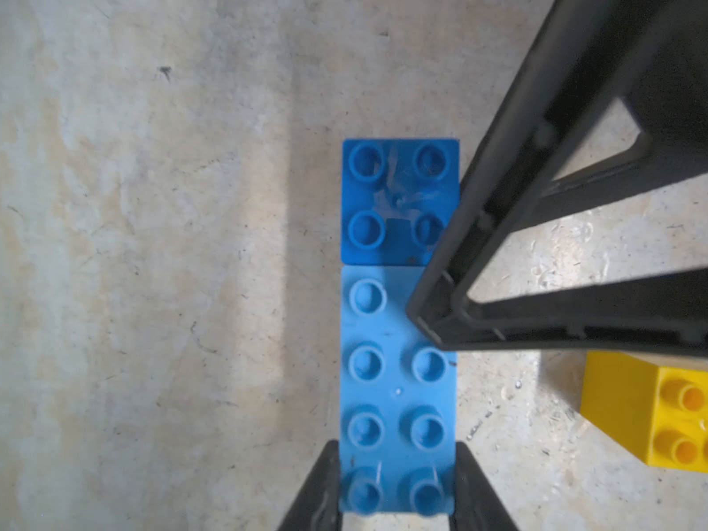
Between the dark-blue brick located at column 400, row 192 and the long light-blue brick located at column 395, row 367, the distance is 1.6 inches.
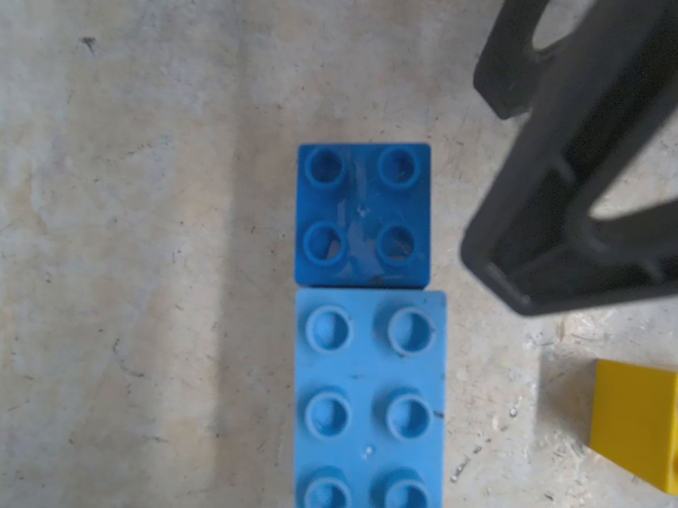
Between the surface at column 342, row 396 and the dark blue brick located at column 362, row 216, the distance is 1.3 inches.
